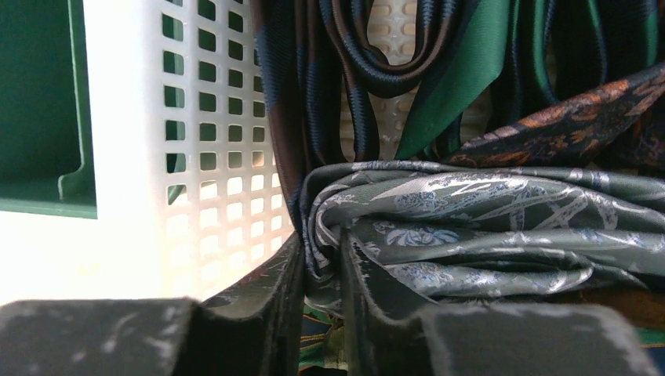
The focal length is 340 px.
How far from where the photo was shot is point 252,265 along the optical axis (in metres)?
0.153

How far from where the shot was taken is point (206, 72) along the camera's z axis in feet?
0.377

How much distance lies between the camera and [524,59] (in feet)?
0.403

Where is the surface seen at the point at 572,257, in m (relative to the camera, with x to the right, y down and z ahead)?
(0.085, 0.024, 0.119)

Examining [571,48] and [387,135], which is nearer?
[571,48]

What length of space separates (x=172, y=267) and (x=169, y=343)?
8.9 centimetres

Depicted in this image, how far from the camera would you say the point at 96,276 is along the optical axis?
0.237m

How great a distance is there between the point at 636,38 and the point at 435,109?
67 millimetres

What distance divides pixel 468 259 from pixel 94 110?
0.425ft

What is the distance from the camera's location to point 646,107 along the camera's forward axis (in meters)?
0.109

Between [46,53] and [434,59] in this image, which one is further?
[46,53]

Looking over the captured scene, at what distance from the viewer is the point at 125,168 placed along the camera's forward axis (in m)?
0.097

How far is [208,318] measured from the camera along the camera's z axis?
0.037m

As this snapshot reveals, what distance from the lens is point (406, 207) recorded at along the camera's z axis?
12.3cm

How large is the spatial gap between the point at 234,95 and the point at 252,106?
0.042 ft

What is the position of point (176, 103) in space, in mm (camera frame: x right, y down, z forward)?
(-50, -28, 107)

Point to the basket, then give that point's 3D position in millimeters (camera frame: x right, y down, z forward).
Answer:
(212, 141), at (-43, -17, 121)

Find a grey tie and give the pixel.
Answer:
(486, 219)

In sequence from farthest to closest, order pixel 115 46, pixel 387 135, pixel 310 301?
pixel 387 135 → pixel 310 301 → pixel 115 46
